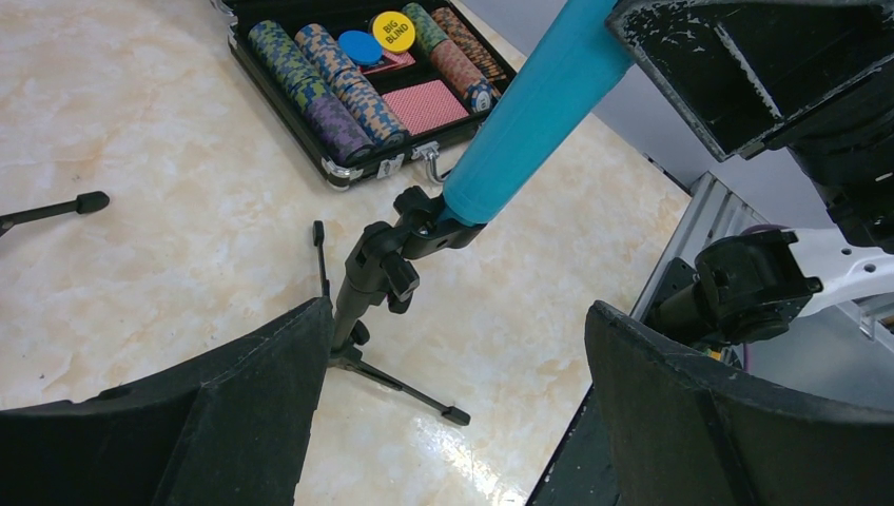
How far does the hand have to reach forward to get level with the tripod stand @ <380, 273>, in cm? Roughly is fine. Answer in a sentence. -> In the gripper's forward direction, the gap from the tips to the tripod stand @ <380, 273> measures 5 cm.
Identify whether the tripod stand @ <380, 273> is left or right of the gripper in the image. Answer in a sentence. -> With the gripper as reference, the tripod stand @ <380, 273> sits to the left.
